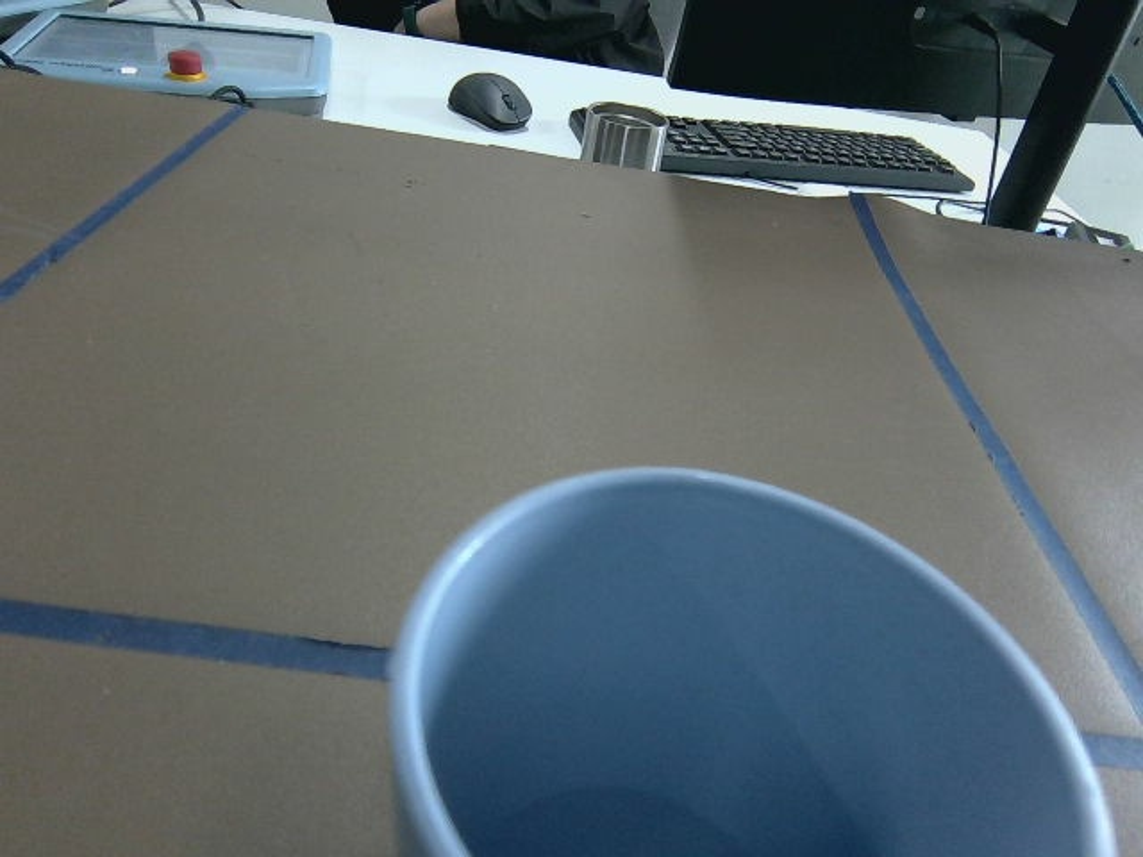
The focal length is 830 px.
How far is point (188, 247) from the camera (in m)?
0.37
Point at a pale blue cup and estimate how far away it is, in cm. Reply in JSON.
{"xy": [652, 661], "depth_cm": 13.4}
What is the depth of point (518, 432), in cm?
29.9
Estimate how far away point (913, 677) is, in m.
0.11
